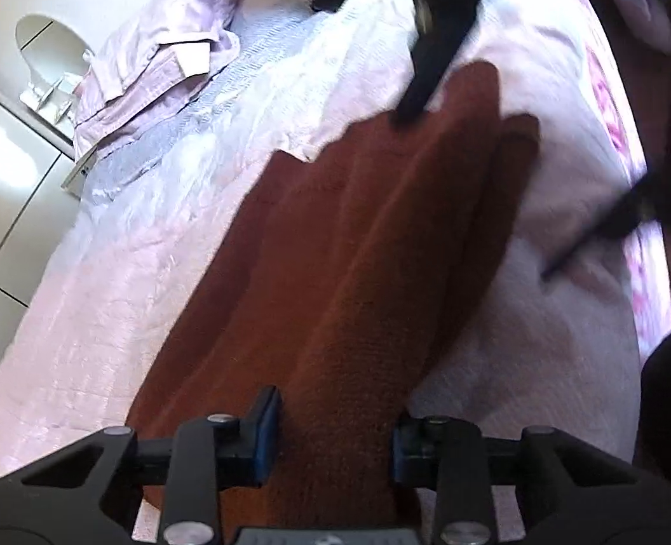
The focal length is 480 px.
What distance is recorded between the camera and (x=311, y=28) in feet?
2.441

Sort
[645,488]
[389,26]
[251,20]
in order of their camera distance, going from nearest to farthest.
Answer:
[645,488] → [389,26] → [251,20]

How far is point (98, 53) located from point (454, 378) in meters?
1.653

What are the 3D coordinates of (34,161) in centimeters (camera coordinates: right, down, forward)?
(-178.0, -67.4, 235.0)

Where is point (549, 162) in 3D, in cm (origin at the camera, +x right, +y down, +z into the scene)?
(11.5, -6.0, 23.3)

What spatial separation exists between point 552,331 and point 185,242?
0.447 meters

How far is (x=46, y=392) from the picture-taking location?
649mm

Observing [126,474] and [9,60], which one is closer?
[126,474]

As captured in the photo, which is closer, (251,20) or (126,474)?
(126,474)

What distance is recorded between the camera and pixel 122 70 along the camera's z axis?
1137 millimetres

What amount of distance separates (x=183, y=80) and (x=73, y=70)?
1.590 m

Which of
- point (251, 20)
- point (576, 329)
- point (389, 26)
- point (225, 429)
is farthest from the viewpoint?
point (251, 20)

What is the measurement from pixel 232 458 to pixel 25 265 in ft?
8.907

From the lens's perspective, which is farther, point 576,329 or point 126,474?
point 576,329

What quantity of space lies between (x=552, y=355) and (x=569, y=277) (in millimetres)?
40

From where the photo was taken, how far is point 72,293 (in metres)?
0.861

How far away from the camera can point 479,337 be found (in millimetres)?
196

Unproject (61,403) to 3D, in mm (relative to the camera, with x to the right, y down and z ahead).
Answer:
(-382, 180, 562)

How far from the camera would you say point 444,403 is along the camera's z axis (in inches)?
7.29

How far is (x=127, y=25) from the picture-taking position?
4.057 ft

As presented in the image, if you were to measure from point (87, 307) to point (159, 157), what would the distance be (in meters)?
0.414

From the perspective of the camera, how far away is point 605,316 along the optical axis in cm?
18.7

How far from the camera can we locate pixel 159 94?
1.074 metres
